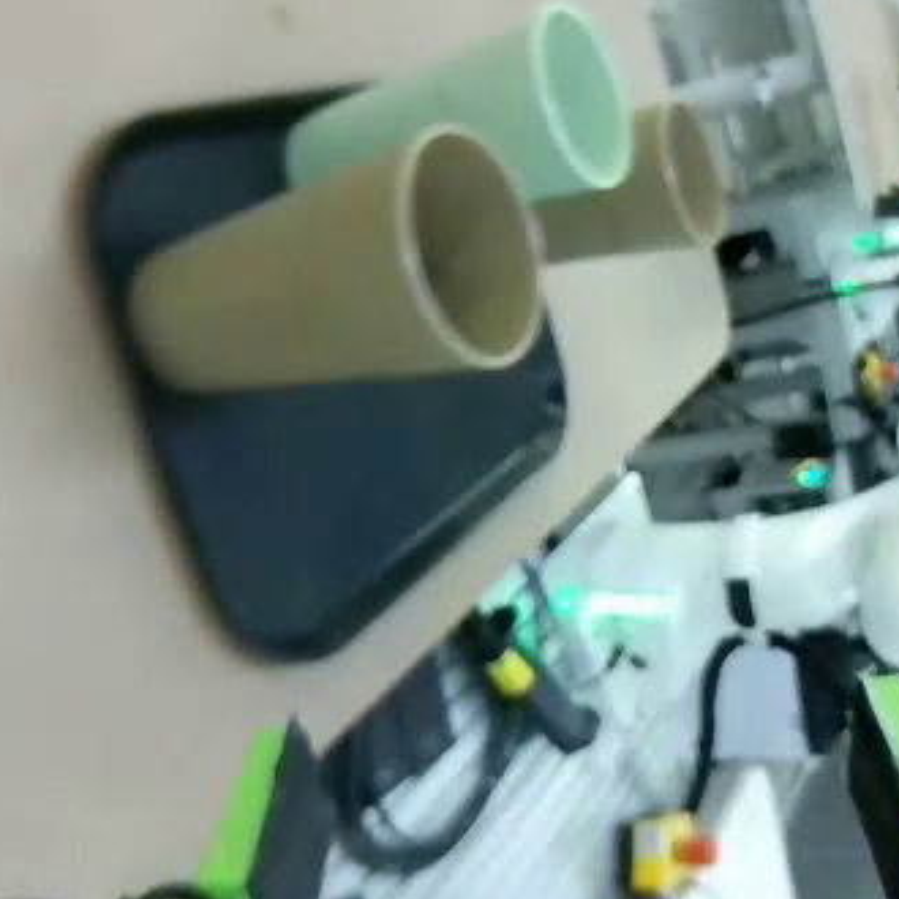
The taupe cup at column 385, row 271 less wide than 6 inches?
yes
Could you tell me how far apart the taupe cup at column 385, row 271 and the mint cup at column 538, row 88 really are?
5.3 inches
